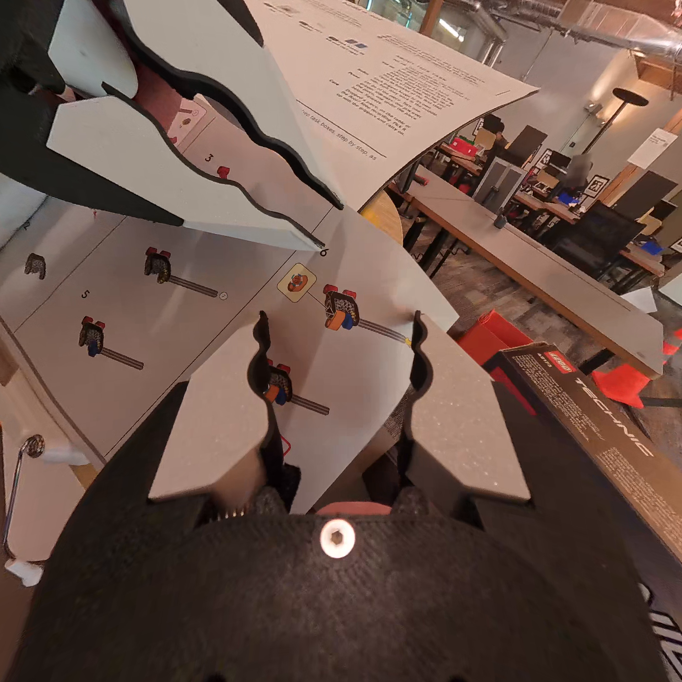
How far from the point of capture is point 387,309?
0.144 metres

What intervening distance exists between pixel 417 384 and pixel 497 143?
4.845 meters

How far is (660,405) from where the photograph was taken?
2546 millimetres

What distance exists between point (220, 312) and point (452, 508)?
13.7cm

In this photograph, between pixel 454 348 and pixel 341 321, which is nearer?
pixel 454 348

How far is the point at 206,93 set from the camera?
0.106m

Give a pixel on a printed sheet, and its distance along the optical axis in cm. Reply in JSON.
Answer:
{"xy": [387, 74], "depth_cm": 20.8}

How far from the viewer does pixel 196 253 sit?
0.162m

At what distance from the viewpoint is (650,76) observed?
15.116 feet

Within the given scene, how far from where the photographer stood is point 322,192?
136 mm

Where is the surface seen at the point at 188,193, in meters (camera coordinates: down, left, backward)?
(-0.056, 0.058, -0.108)

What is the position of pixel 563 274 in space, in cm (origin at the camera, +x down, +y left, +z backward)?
(-33.6, -112.2, -144.2)

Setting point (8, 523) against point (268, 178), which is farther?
point (8, 523)

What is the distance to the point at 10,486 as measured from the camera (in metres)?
0.255

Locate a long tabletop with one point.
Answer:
(517, 236)

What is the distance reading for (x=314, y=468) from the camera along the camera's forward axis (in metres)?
0.139

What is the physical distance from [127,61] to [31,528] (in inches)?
13.81

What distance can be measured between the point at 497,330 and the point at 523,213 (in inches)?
96.28

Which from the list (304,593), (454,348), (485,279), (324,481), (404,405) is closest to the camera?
(304,593)
